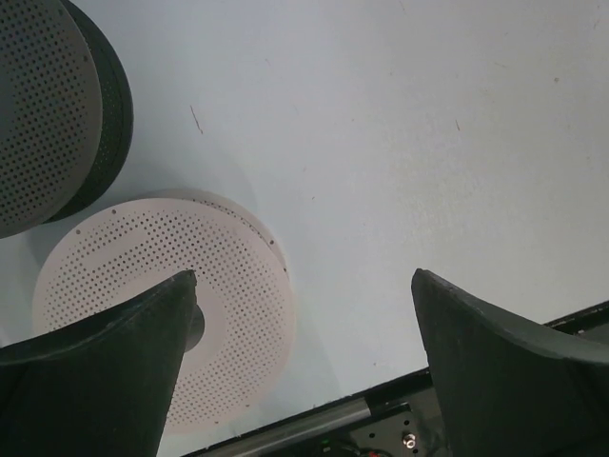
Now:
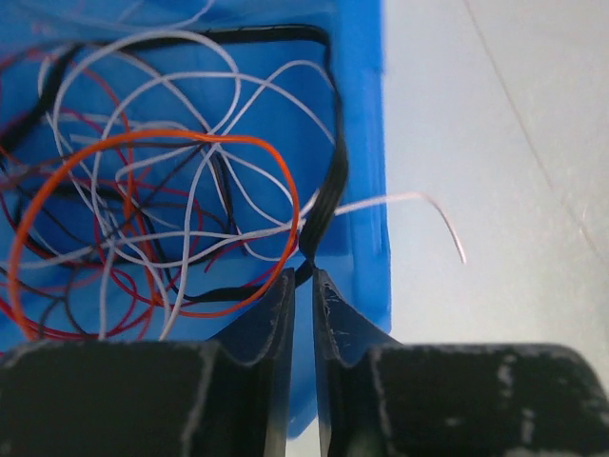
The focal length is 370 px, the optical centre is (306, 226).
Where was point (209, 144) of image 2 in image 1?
out of view
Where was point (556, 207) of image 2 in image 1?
out of view
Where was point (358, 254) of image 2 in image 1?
out of view
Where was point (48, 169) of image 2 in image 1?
out of view
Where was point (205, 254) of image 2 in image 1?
out of view
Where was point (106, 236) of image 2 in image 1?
out of view
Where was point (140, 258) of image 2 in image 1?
out of view
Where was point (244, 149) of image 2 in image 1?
out of view
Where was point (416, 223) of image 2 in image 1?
out of view
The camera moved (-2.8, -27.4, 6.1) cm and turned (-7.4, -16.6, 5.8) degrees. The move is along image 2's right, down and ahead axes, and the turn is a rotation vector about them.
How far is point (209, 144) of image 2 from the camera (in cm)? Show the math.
In image 1: out of view, so can't triangulate
Estimated depth ≈ 20.5 cm
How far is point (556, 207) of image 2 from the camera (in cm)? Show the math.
In image 1: out of view, so can't triangulate
Estimated depth ≈ 18.9 cm
